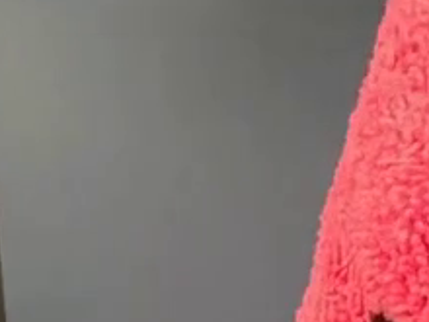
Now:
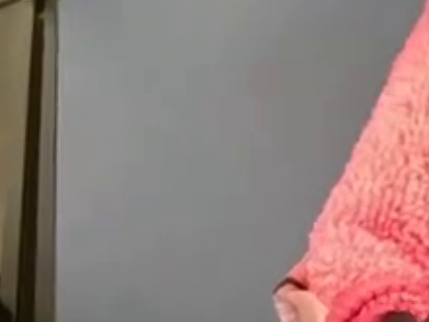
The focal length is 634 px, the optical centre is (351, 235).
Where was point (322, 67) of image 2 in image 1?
out of view
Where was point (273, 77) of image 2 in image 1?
[207, 4]
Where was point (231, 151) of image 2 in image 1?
[175, 107]
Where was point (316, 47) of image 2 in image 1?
out of view
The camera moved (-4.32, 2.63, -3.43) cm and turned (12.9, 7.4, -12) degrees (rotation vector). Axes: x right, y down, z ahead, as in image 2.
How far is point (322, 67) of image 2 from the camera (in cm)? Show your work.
Match in image 1: out of view, so can't triangulate
Estimated depth ≈ 30.5 cm
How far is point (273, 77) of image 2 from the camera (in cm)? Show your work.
Match in image 1: (207, 4)
Lens distortion: small
Without the rotation = (207, 4) rotated by (-12.9, -7.4, 12) degrees = (166, 118)
Shift in x = 166 − 273 = -107 px
Pixels from centre = 166 − 351 = -185 px
Depth = (focal length × move right − pixels from centre × move ahead) ÷ shift = (634 × (-4.32) − (-185) × (-3.43)) ÷ (-107) = (-2738.88 − 634.55) ÷ (-107) = -3373.43 ÷ (-107) = 31.5 cm
